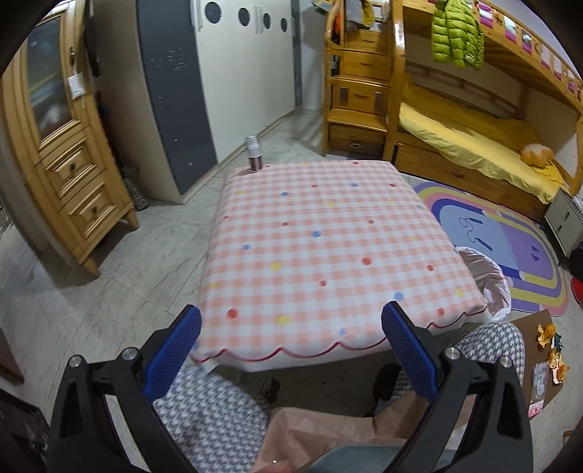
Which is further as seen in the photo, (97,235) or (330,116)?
(330,116)

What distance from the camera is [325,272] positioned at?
0.33 metres

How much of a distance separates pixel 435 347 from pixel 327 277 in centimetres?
25.5

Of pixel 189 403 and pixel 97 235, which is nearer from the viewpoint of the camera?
pixel 189 403

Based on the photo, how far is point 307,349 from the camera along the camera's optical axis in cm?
25.6

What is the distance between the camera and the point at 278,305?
29.6cm

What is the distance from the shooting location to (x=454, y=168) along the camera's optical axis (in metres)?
1.14

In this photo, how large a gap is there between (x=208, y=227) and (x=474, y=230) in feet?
4.72

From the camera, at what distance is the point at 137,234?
103.9 centimetres

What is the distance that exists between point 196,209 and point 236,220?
33.46 inches

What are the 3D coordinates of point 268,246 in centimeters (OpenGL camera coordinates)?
(-3.6, 0.0, -37.0)

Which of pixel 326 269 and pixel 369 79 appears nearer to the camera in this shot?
pixel 326 269

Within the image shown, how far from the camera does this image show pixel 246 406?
245 millimetres

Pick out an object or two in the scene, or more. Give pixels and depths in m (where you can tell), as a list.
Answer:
- counter (321, 247): 0.363 m
- brown cardboard sheet (531, 342)

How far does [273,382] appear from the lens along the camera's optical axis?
0.58 m

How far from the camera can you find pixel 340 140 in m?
1.47

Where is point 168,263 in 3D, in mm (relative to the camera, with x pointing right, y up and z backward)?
(-548, -80, -898)

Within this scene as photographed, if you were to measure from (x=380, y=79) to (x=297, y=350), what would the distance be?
6.979ft
